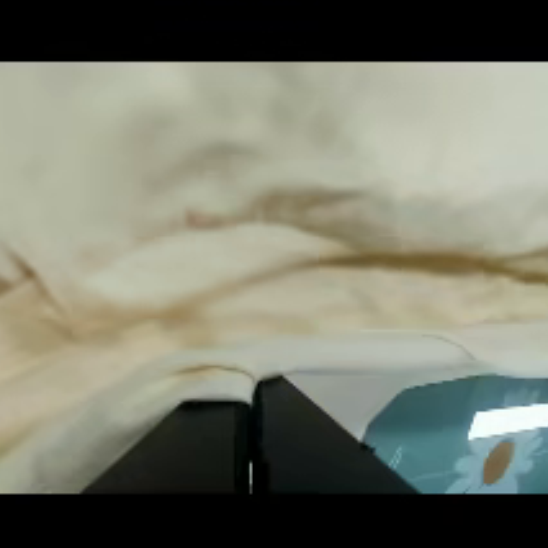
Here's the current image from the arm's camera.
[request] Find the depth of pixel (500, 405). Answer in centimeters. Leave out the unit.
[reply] 44.7
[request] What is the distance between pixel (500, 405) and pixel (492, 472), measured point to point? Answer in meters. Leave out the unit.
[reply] 0.062
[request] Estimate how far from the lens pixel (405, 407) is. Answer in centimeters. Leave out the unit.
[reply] 37.7
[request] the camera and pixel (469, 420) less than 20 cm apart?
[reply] No
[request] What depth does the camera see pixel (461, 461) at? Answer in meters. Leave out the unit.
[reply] 0.438
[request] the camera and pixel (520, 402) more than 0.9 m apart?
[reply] No
